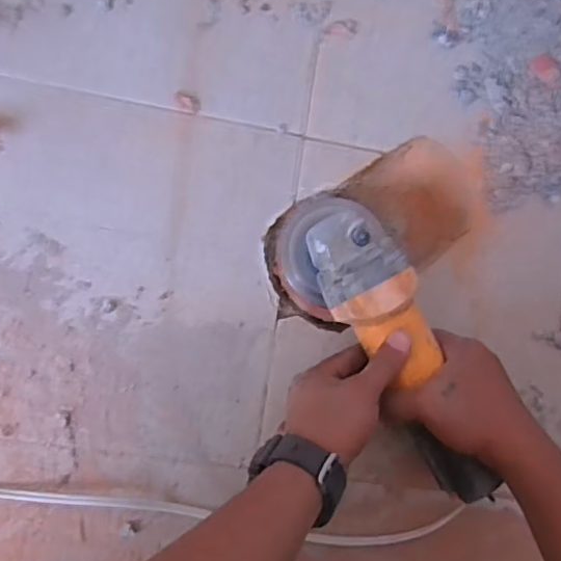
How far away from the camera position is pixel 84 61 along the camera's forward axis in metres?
0.552

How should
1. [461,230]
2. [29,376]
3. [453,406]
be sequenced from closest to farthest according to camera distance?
1. [453,406]
2. [29,376]
3. [461,230]

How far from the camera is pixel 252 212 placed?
21.59 inches

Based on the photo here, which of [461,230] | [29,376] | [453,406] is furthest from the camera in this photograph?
[461,230]

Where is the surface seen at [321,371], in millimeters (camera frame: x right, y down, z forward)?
(33, 73, 475)

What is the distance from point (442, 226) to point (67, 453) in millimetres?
403

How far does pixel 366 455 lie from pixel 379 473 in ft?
0.068

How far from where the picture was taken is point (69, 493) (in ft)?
1.711

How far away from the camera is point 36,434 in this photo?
0.523m

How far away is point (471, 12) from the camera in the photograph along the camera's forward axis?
22.89 inches

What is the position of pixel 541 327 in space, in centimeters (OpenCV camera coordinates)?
(25.1, 4.7, 56.8)

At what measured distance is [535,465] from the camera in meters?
0.395

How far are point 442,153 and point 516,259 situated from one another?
122mm

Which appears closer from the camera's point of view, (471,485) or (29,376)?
(471,485)

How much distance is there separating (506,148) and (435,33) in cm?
12.1

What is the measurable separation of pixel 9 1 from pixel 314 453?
452 millimetres

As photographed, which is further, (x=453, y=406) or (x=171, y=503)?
(x=171, y=503)

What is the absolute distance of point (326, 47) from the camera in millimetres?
569

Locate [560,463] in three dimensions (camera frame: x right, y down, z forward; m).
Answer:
(0.192, 0.126, 0.393)

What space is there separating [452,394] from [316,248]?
0.525 feet

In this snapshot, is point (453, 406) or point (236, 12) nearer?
point (453, 406)

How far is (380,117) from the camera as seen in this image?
570 mm

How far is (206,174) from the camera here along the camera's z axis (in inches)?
21.62
